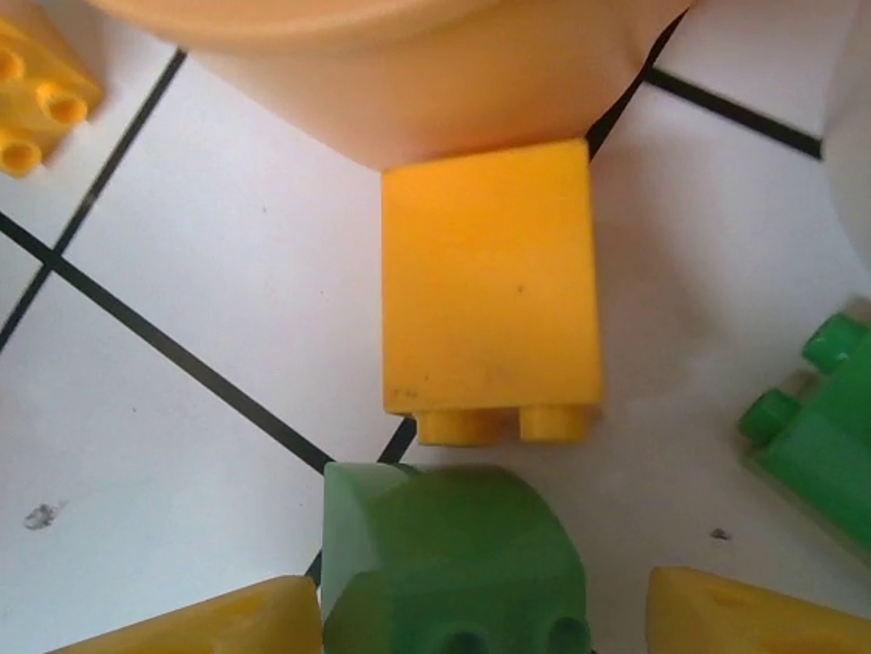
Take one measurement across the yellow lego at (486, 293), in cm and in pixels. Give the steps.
Real span ≈ 3.2 cm
Opposite edges: (381, 297), (596, 289)
Span in the image = √((596 − 381)² + (297 − 289)²) = 215 px
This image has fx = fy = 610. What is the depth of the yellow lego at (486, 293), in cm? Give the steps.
Depth = focal length × real span / span in the image = 610 × 3.2 / 215 = 9.1 cm
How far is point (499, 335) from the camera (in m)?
0.087
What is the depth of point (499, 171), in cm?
9.0
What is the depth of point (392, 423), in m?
0.122
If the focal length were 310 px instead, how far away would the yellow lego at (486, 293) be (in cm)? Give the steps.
Depth = focal length × real span / span in the image = 310 × 3.2 / 215 = 4.6 cm
